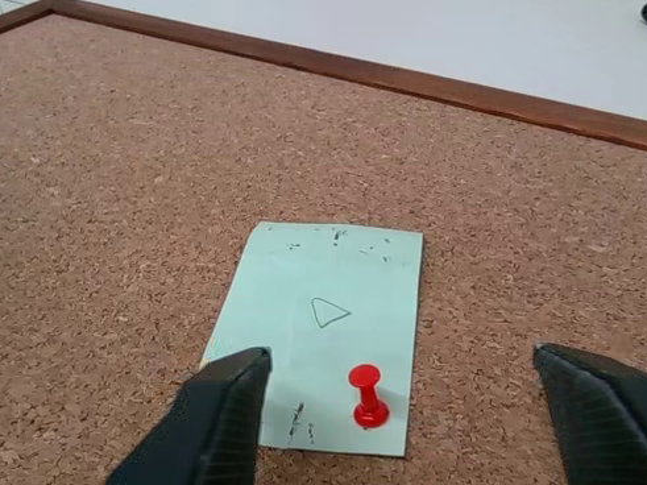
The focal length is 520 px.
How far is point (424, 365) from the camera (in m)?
0.124
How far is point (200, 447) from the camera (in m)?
0.069
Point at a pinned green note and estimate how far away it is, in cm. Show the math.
Position in the image: (319, 335)
Edge pixels: (213, 329), (416, 344)
Apparent size = √((416 − 213)² + (344 − 329)²) = 204 px
Real size ≈ 5.1 cm
Depth = focal length × real size / apparent size = 520 × 5.1 / 204 = 13.0 cm
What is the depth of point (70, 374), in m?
0.124
